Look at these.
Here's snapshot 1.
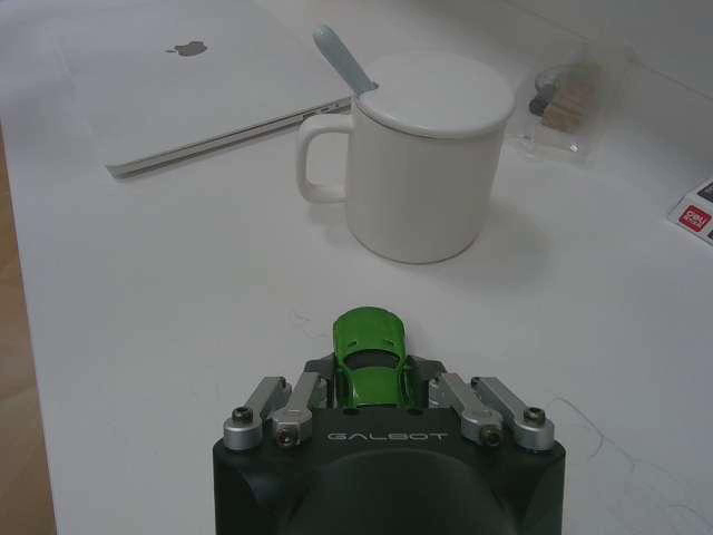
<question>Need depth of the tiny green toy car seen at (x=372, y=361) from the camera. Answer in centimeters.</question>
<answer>20.3</answer>
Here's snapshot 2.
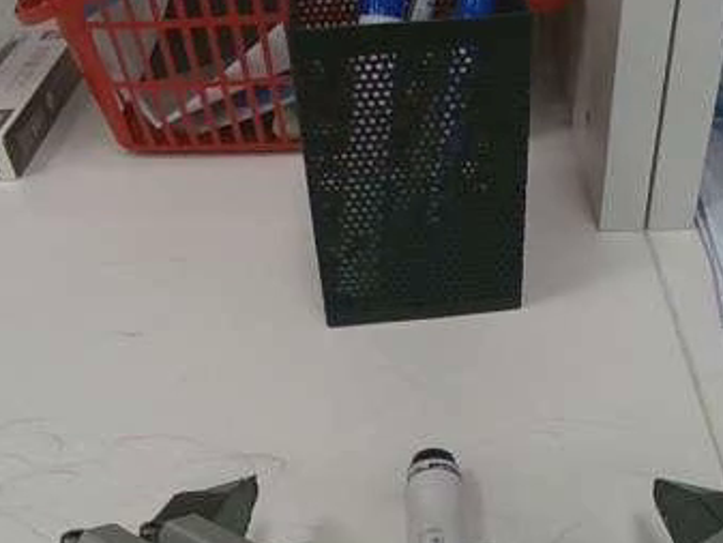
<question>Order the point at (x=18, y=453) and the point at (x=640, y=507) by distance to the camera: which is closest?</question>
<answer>point at (x=640, y=507)</answer>
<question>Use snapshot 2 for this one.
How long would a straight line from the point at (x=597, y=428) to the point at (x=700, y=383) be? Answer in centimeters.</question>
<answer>4.1</answer>
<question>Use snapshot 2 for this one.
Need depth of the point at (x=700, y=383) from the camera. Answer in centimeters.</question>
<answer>26.6</answer>
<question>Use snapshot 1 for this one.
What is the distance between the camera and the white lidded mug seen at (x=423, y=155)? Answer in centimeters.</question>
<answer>21.5</answer>
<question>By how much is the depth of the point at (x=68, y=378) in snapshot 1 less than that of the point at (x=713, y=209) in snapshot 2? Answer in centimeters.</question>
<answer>10.7</answer>
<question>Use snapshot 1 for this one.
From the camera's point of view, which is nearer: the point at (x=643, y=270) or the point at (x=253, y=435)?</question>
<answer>point at (x=253, y=435)</answer>
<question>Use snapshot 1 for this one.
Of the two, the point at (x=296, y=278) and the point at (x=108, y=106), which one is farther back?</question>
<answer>point at (x=108, y=106)</answer>
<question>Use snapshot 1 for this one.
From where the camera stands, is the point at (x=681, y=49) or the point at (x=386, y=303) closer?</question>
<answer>point at (x=386, y=303)</answer>
